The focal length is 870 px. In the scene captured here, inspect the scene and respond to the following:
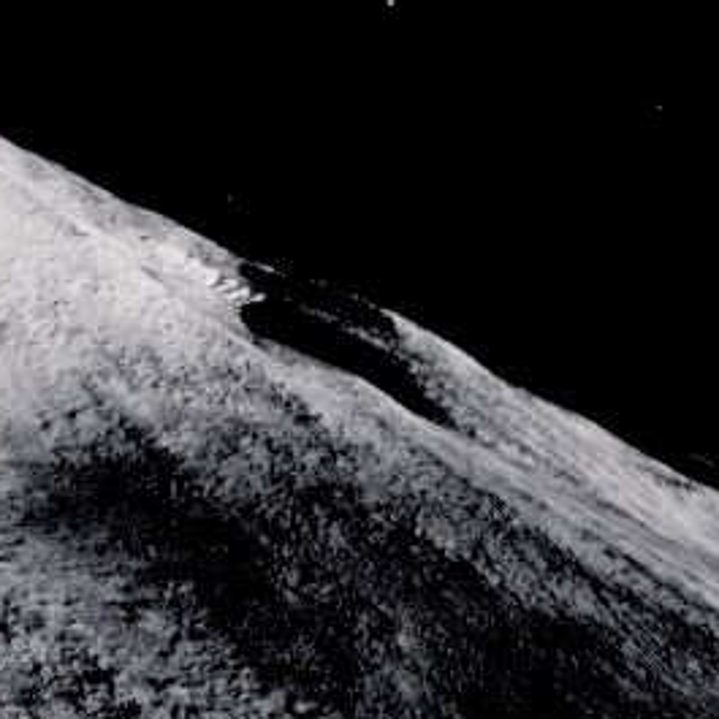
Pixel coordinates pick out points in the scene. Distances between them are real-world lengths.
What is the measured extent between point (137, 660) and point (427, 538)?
4154 centimetres

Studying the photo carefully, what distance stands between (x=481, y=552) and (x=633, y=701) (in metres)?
24.8

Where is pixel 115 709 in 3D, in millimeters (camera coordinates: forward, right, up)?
(25289, -6926, -9633)

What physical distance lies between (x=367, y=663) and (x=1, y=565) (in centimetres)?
1704

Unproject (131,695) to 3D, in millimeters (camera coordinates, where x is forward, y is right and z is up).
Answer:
(27105, -6941, -9928)

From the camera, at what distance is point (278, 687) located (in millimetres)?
34867

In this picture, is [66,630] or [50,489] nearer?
[66,630]

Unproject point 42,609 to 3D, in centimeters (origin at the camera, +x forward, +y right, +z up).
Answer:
(3243, -1170, -895)

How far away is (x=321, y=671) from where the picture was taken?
39.1m

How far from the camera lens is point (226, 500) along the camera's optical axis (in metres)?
61.5

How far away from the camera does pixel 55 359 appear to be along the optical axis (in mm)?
70912

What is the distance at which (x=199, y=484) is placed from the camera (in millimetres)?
62579

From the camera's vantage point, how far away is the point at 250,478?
6776 centimetres

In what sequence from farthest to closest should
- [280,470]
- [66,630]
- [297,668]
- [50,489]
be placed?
[280,470] > [50,489] > [297,668] > [66,630]

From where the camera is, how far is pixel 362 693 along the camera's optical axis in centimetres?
3830

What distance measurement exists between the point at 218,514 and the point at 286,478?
43.5ft

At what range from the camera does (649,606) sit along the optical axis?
76.9 m

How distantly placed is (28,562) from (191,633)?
7.78 meters

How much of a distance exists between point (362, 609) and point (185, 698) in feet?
70.5

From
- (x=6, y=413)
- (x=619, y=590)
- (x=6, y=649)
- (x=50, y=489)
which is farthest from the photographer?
(x=619, y=590)

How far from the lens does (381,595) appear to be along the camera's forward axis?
53254 mm

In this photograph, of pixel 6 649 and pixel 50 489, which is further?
pixel 50 489

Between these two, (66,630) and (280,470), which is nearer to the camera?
(66,630)
